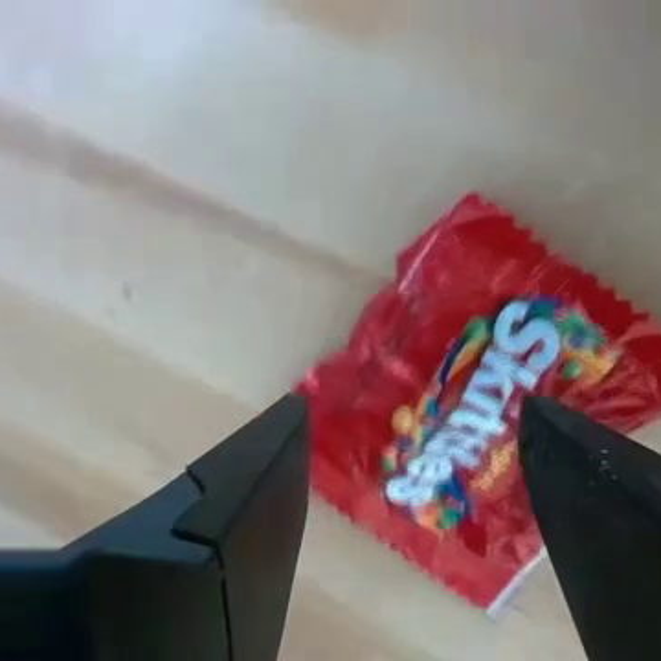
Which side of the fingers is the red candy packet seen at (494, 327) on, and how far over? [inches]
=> From here, 0.5 inches right.
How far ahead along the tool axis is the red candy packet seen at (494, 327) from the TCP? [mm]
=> Looks like 19 millimetres.
